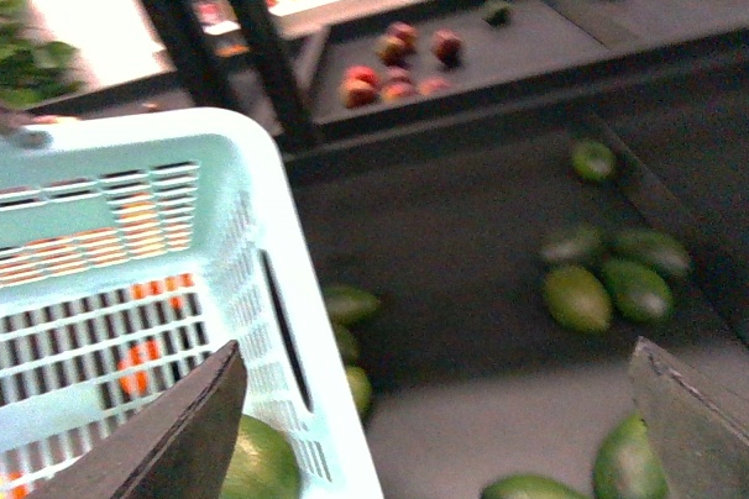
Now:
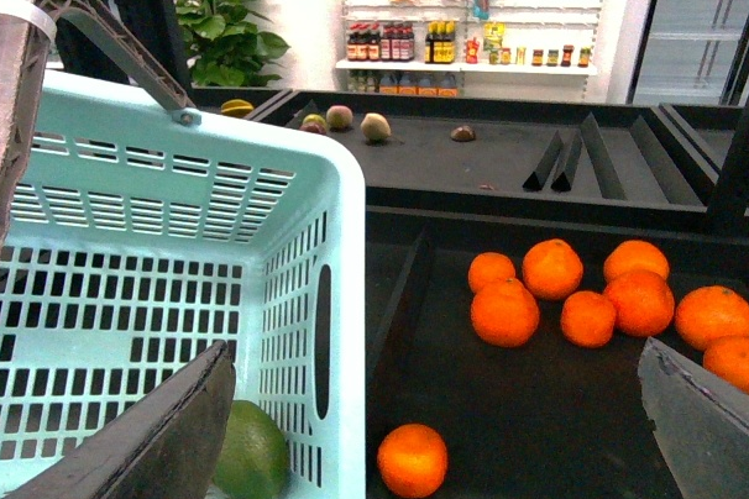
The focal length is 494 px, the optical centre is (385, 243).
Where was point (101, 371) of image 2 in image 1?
[76, 430]
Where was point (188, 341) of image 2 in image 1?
[159, 368]
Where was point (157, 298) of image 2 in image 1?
[109, 336]
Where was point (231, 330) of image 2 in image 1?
[202, 341]
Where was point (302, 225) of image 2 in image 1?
[228, 212]
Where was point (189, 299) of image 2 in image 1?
[145, 325]
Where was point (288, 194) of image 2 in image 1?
[201, 184]
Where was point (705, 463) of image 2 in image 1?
on the gripper
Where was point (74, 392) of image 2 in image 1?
[55, 460]
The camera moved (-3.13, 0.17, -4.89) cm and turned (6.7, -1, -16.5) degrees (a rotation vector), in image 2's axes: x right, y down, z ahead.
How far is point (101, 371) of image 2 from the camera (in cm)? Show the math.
Match in image 1: (76, 430)
Lens distortion: small
Corrected for the turn = (76, 430) rotated by (-6.7, 1, 16.5) degrees = (26, 396)
Disparity in x = 26 - 101 = -75 px
Pixels from centre = 26 - 385 = -359 px
Depth = (focal length × move right - pixels from centre × move ahead) / disparity = (494 × (-3.13) - (-359) × (-4.89)) / (-75) = (-1546.22 - 1755.51) / (-75) = -3301.73 / (-75) = 44.0 cm
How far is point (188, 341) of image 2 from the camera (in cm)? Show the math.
Match in image 1: (159, 368)
Lens distortion: small
Corrected for the turn = (159, 368) rotated by (-6.7, 1, 16.5) degrees = (128, 359)
Disparity in x = 128 - 188 = -60 px
Pixels from centre = 128 - 385 = -257 px
Depth = (focal length × move right - pixels from centre × move ahead) / disparity = (494 × (-3.13) - (-257) × (-4.89)) / (-60) = (-1546.22 - 1256.73) / (-60) = -2802.95 / (-60) = 46.7 cm
